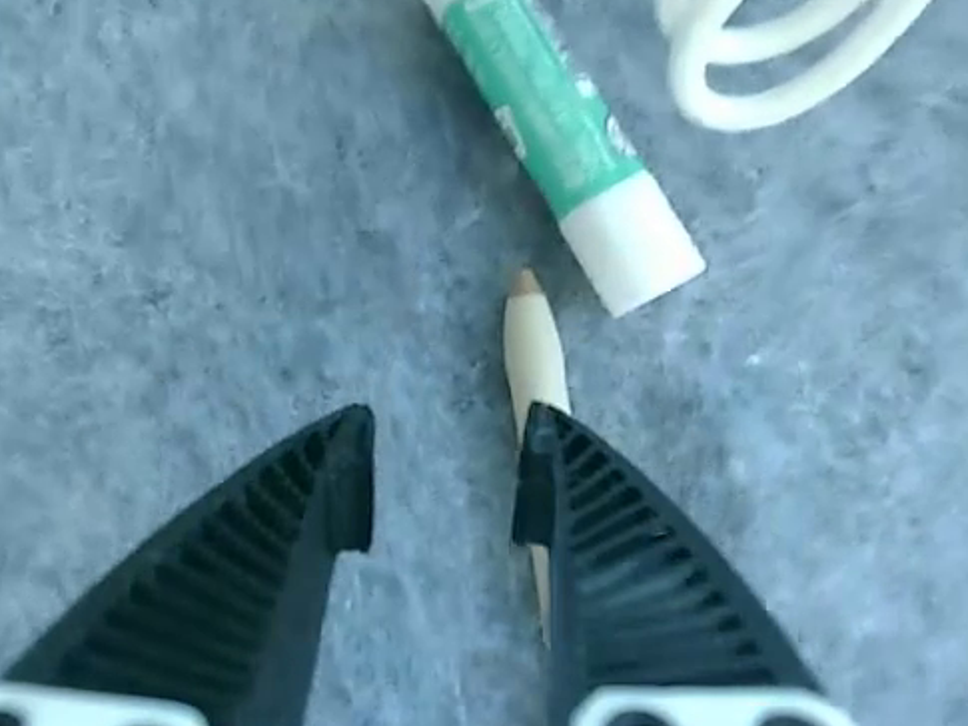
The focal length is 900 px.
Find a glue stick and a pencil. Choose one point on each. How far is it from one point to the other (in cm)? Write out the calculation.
Glue stick: pixel (553, 116), depth ~ 16.6 cm
Pencil: pixel (533, 356), depth ~ 16.7 cm
Difference in the image plane ~ 4.5 cm
Depth difference = 16.7 - 16.6 = 0.1 cm
Straight-line distance = sqrt(difference in the image plane**2 + depth difference**2) = sqrt(4.5**2 + 0.1**2) = 4.5 cm
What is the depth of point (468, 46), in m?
0.173
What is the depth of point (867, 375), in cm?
17.7
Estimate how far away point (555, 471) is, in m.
0.112
